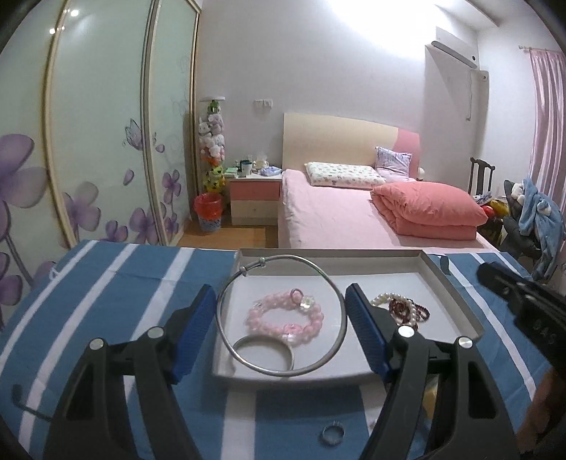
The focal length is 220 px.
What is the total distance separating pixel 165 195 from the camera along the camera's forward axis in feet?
4.92

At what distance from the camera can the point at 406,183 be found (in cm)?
124.6

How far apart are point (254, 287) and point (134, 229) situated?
118.8cm

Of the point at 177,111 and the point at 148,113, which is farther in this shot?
the point at 177,111

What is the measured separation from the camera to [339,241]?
103.7 cm

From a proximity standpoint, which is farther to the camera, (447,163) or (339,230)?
(447,163)

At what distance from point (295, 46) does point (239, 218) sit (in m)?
1.77

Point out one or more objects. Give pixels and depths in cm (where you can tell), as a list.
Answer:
- small silver ring (332, 435)
- large thin silver metal hoop (227, 288)
- small pink ring charm (282, 318)
- broad silver bangle (246, 344)
- pink sheet (337, 220): 123.1 cm
- shallow white cardboard tray (457, 298): 24.4 cm

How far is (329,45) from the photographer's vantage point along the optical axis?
1579 millimetres

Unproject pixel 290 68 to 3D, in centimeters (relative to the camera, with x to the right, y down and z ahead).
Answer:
(7.2, -152.2, 169.9)

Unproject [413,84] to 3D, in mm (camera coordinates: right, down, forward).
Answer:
(1420, -1580, 1723)

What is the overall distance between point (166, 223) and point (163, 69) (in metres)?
1.18

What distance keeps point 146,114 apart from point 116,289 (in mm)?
1293

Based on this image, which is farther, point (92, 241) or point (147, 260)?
point (92, 241)

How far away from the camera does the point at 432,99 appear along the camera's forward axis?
5.836 feet

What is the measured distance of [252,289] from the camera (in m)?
0.30

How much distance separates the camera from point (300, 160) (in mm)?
2039

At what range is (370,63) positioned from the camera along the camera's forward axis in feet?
5.42
